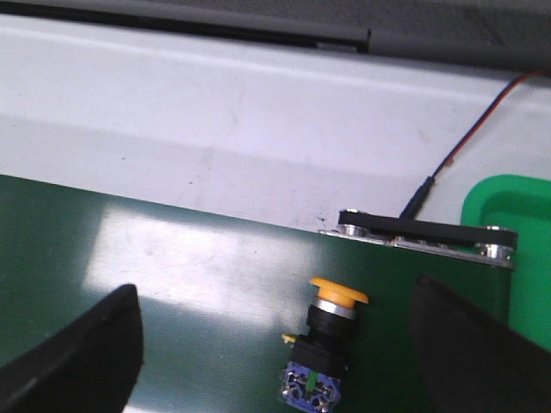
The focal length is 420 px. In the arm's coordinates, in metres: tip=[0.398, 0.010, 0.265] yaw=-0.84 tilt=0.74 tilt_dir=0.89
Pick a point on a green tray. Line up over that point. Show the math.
Green tray: pixel (511, 201)
Going straight down, the gripper lands at: (316, 336)
Offset right in the picture ≈ 0.154 m
Offset up in the picture ≈ 0.098 m
Picture right, in the arm's axes = (cos(yaw), sin(yaw)) = (cos(-0.84), sin(-0.84)) = (0.667, -0.745)
Picture up, in the arm's axes = (-sin(yaw), cos(yaw)) = (0.745, 0.667)
Move = offset right × picture right + offset up × picture up = 0.154 × (0.667, -0.745) + 0.098 × (0.745, 0.667) = (0.176, -0.049) m
New position = tip + move = (0.398, 0.010) + (0.176, -0.049) = (0.574, -0.039) m
Distance to move = √(0.176² + (-0.049)²) = 0.183 m
Lined up before moving (within 0.02 m)? 0.183 ≥ 0.02, so no
